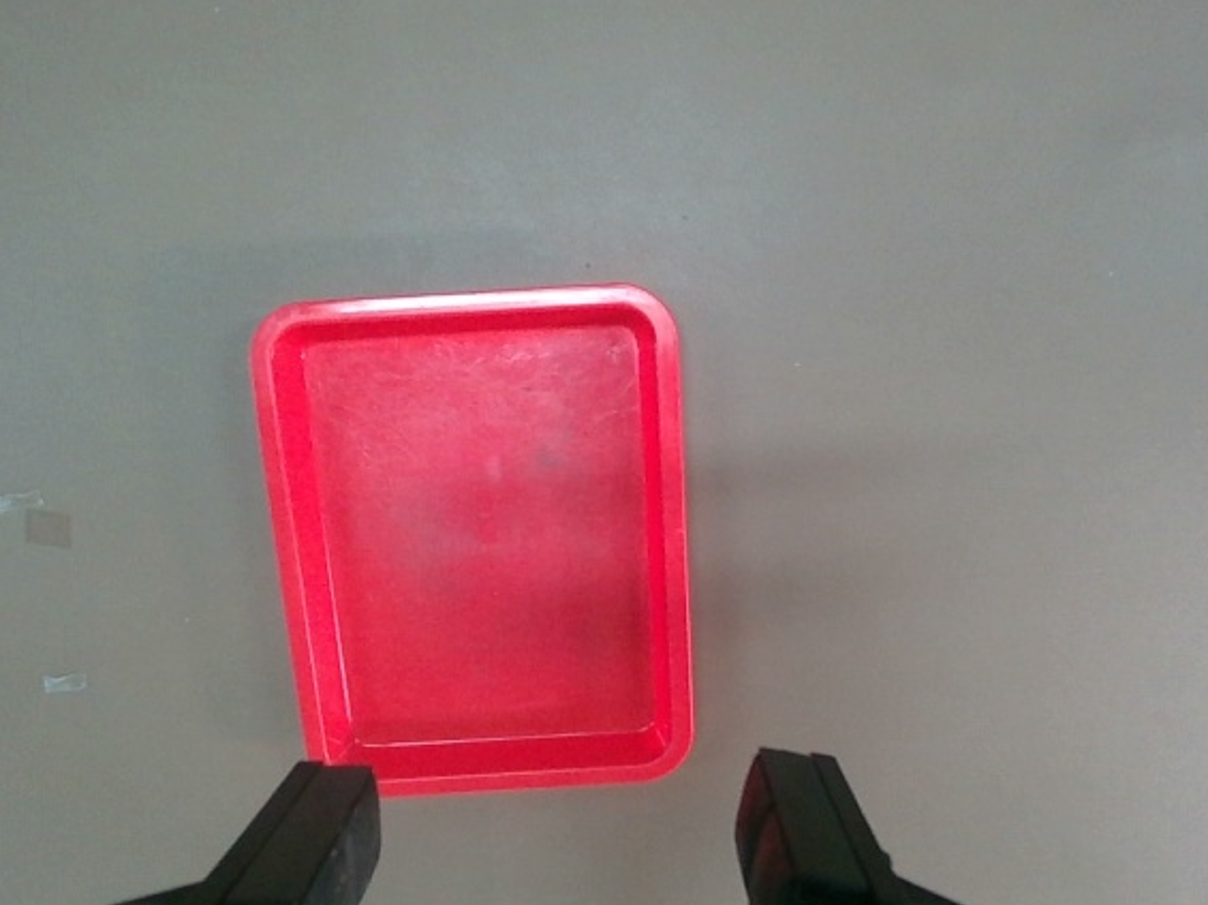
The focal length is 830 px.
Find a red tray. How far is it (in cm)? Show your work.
Position in the image: (473, 454)
Endpoints: (461, 296), (489, 787)
Size in the image = √((489 − 461)² + (787 − 296)²) = 492 px
Actual size ≈ 32.9 cm
Distance from the camera = focal length × actual size ÷ size in the image = 830 × 32.9 ÷ 492 = 55.5 cm
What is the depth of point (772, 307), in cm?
53.7
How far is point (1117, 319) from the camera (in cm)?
54.2
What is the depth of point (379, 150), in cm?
51.2
